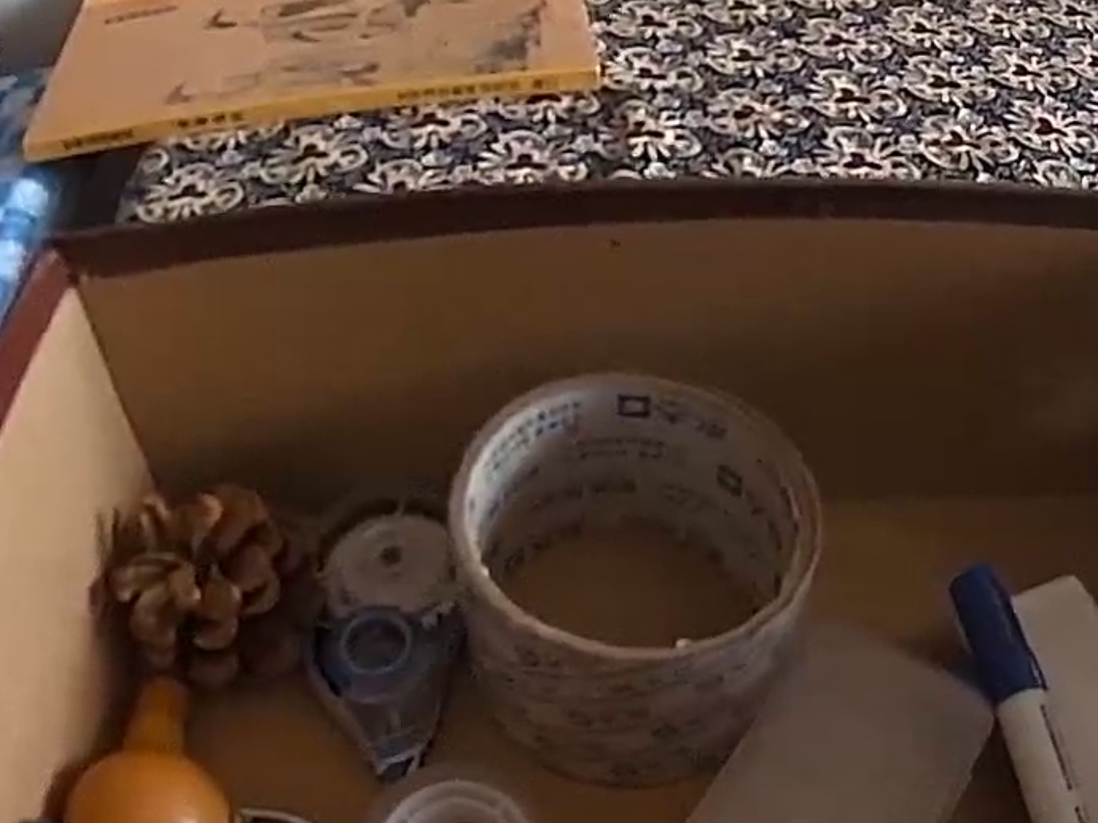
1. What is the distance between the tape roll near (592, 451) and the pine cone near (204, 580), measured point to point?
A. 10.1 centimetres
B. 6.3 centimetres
A
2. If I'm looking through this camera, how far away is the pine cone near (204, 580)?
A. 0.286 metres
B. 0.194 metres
A
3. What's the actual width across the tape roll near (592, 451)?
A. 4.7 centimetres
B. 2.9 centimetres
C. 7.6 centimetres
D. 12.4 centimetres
C
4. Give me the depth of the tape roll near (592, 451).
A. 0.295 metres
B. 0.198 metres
A
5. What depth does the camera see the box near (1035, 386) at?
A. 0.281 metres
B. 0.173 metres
A
